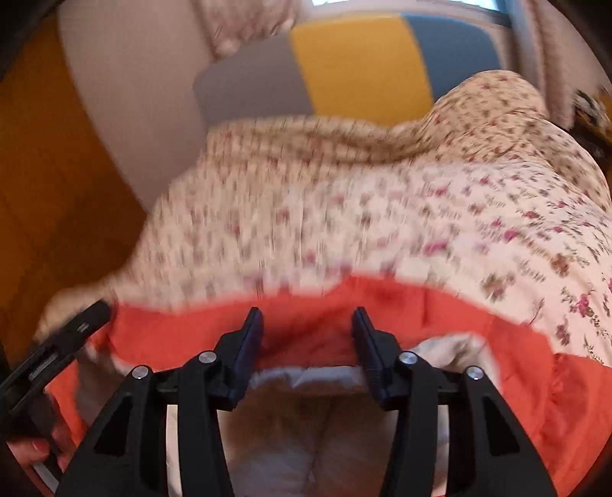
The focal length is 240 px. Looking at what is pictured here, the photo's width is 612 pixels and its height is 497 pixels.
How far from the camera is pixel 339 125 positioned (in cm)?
57.5

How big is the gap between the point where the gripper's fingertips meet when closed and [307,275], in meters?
0.11

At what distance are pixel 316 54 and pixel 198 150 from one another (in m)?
0.84

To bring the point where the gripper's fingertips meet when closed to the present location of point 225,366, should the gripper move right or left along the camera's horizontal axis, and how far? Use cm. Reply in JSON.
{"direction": "left", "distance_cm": 3.0}

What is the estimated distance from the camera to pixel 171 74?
0.74 meters

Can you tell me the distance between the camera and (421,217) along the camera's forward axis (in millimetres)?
311

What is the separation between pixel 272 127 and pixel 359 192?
418 millimetres

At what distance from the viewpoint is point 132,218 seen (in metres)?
1.29

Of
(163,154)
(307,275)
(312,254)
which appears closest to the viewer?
(307,275)

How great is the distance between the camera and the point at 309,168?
27.02 inches

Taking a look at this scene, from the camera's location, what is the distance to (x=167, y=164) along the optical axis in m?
1.15

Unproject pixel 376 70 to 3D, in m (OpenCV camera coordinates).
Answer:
(0.208, -0.550, 0.514)

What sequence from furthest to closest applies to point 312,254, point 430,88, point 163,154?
1. point 163,154
2. point 430,88
3. point 312,254

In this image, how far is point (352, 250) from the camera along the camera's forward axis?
0.30 m

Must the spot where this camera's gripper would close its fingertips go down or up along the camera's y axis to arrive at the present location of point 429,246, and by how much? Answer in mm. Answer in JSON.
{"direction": "up", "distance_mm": 46}

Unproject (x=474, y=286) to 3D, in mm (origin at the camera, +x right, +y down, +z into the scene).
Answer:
(146, 27, 164)

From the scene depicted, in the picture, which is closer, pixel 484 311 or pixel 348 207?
pixel 484 311

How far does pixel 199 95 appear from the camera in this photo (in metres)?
0.62

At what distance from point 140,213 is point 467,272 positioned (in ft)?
6.00

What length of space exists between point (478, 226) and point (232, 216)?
17.52 inches

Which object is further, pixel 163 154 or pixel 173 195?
pixel 163 154

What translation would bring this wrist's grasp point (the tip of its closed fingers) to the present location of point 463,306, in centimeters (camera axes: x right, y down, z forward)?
(10.7, -0.1, 0.4)

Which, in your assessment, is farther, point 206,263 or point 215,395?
point 206,263

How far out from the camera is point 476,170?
0.36 metres

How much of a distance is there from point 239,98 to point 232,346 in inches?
30.86

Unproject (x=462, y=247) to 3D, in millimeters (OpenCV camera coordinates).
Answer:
(153, -8, 194)

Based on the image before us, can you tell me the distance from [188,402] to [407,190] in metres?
0.41
